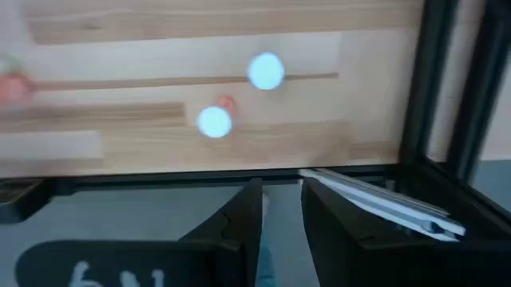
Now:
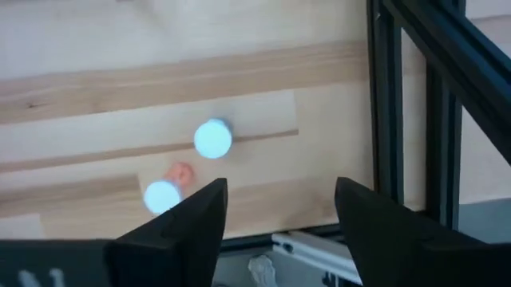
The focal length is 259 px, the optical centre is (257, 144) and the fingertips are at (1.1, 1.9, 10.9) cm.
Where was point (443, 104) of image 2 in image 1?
[490, 57]
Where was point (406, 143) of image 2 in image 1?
[442, 96]
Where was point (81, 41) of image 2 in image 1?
out of view
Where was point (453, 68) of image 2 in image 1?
out of view
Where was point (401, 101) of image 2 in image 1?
[446, 52]
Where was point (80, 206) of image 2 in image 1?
[134, 127]
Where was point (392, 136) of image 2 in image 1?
[429, 88]
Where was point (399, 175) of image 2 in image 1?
[428, 127]
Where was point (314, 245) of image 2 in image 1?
[340, 181]
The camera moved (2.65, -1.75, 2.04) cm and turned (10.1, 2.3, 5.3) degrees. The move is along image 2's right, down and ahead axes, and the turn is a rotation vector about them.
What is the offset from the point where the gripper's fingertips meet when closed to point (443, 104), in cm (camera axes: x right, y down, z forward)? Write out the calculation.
In image 1: (490, 57)
Lens distortion: small
Without the rotation = (490, 57) rotated by (-10.1, -2.3, -5.3) degrees = (455, 89)
Shift in y = 89 − 104 = -15 px
Pixels from centre = 89 − 144 = -55 px
Depth = (focal length × move down − pixels from centre × move ahead) ÷ shift = (259 × (-1.75) − (-55) × 2.04) ÷ (-15) = (-453.25 − (-112.2)) ÷ (-15) = -341.05 ÷ (-15) = 22.7 cm
Right of the camera ≈ 16.5 cm
Down from the camera ≈ -3.5 cm
From the fingertips = (right, down, depth) − fingertips = (16.5, -3.5, 22.7) − (1.1, 1.9, 10.9) = (15.4, -5.4, 11.8) cm
Would the fingertips close on that exact spot? no
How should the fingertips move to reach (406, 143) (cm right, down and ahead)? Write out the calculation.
In image 1: (442, 96)
Lens distortion: small, but there's too little parallax to triangulate reliably
Estimated depth ≈ 25.2 cm
Right of the camera ≈ 14.7 cm
Down from the camera ≈ -0.1 cm
From the fingertips = (right, down, depth) − fingertips = (14.7, -0.1, 25.2) − (1.1, 1.9, 10.9) = (13.6, -2.0, 14.3) cm
Would the fingertips close on that exact spot? no
